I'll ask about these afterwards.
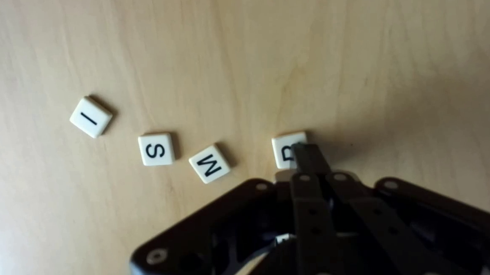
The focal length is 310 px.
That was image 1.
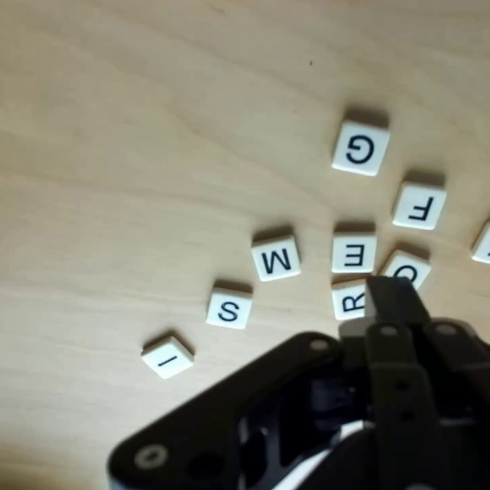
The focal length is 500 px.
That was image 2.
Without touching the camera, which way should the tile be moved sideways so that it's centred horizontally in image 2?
Left
